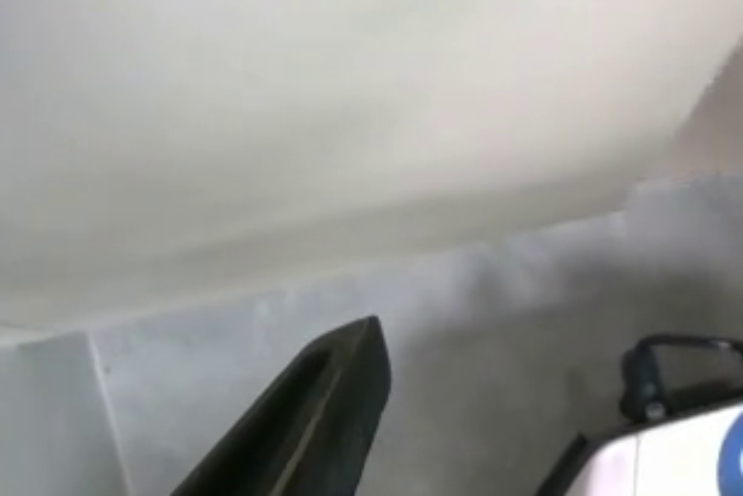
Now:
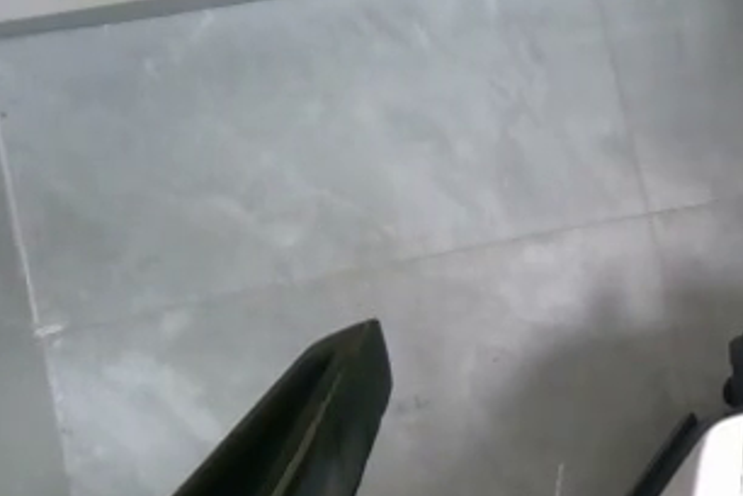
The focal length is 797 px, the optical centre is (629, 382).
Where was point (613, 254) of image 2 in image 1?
hidden
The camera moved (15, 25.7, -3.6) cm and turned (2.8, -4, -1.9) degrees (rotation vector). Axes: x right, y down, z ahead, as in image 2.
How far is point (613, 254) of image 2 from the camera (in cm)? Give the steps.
Match in image 1: hidden, so can't triangulate
Estimated depth ≈ 76.5 cm
